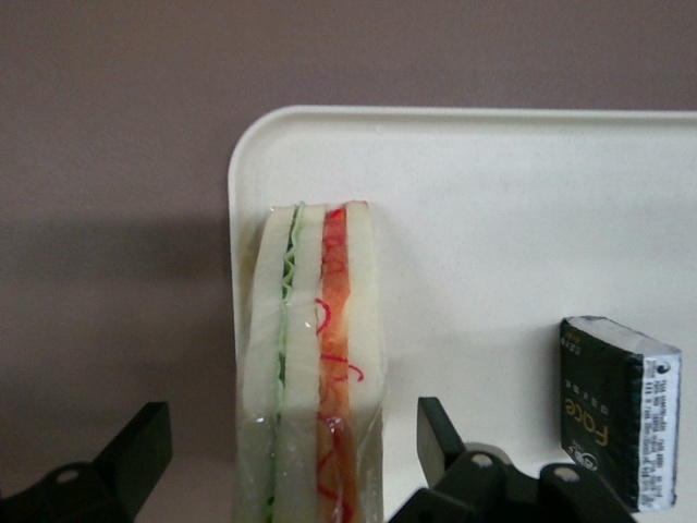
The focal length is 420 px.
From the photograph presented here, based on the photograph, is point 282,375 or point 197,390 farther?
point 197,390

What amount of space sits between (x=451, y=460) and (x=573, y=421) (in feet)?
0.434

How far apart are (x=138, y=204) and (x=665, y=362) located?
241 millimetres

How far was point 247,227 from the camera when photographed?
20.6 centimetres

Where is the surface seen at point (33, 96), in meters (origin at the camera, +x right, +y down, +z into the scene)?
(-0.147, -0.079, 0.194)

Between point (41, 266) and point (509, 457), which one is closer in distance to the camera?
point (41, 266)

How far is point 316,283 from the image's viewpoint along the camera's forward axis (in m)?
0.156

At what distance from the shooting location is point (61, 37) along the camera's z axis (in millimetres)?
191

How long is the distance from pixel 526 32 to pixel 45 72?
0.227m

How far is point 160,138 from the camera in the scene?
0.200 m

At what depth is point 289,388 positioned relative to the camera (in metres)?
0.129

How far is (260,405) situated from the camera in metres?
0.127

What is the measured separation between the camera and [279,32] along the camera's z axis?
7.75 inches

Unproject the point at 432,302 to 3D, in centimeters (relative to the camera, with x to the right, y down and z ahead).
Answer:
(4.2, 1.8, 21.8)

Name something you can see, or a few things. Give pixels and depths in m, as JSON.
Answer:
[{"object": "sandwich", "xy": [315, 361], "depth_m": 0.135}]

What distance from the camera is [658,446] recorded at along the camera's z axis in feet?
0.571

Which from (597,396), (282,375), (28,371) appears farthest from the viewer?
(28,371)

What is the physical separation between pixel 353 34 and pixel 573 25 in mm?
108
